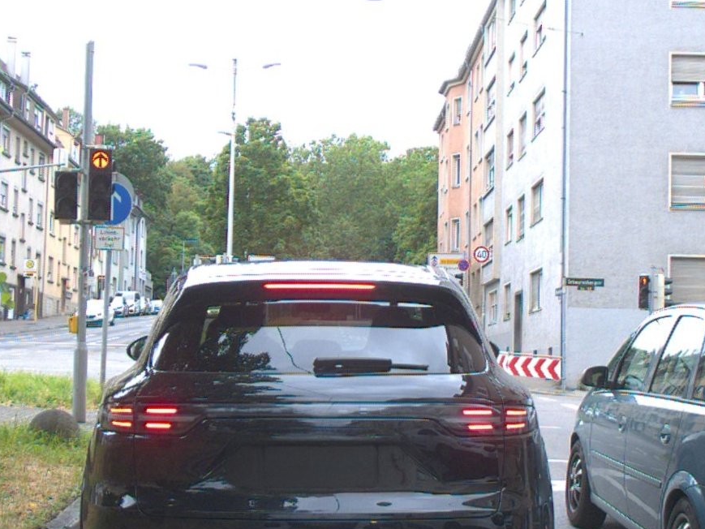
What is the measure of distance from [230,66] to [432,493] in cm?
4304

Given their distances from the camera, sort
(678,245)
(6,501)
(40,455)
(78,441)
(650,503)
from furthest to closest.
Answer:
1. (678,245)
2. (78,441)
3. (40,455)
4. (6,501)
5. (650,503)

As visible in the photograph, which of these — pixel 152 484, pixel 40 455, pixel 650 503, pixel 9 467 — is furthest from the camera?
pixel 40 455

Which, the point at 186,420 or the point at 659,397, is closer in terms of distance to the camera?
the point at 186,420

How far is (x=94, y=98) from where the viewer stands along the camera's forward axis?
1560cm

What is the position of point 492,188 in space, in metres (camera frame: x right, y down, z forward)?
(5.52, -2.84, 51.72)

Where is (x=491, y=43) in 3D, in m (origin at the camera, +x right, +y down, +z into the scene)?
(5.69, -8.66, 54.16)

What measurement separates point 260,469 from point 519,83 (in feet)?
142

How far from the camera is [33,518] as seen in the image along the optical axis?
825 centimetres

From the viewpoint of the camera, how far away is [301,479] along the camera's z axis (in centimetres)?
480

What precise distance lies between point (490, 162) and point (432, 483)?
50.1 m

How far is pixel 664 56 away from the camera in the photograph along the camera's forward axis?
3678 centimetres

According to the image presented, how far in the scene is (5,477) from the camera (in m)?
9.64

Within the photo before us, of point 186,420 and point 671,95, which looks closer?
point 186,420

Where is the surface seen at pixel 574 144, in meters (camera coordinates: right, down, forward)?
(6.19, -3.17, 36.64)

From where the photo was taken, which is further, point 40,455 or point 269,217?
point 269,217

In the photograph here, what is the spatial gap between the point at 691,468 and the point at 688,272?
100.0 ft

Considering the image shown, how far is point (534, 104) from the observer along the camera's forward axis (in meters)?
43.5

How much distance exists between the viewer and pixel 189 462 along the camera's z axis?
4.85 meters

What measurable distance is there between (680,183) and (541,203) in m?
6.19

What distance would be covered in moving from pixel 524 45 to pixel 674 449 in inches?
1588

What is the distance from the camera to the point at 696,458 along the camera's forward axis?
21.9ft

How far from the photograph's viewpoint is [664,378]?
7772 millimetres
